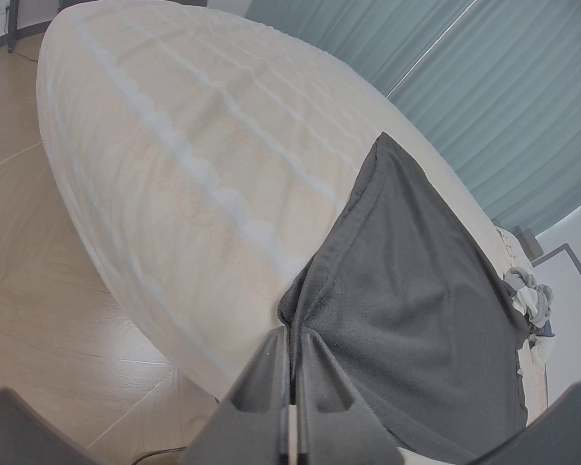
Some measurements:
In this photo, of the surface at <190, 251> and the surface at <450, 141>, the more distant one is the surface at <450, 141>.
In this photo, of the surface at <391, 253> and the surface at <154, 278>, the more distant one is the surface at <391, 253>.
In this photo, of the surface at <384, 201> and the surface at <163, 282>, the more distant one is the surface at <384, 201>.
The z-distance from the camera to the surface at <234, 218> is 116 mm.
